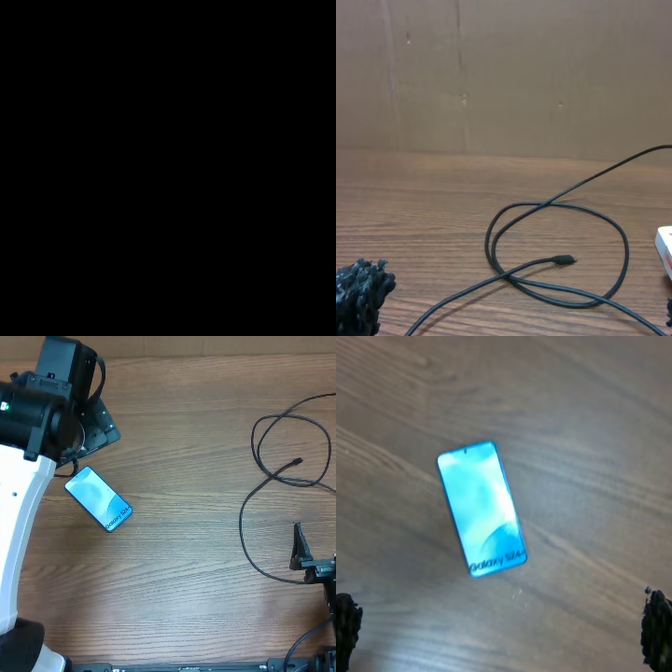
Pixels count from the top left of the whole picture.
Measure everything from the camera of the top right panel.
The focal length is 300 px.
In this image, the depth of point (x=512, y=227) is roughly 0.42 metres.
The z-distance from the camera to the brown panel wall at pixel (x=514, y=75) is 0.58 metres.
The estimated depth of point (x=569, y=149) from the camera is 0.62 metres.
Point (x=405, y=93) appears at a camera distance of 0.63 metres.
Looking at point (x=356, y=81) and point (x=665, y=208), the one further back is point (x=356, y=81).
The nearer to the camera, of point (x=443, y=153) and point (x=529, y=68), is point (x=529, y=68).
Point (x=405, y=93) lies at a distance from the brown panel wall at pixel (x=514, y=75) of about 0.23 metres.
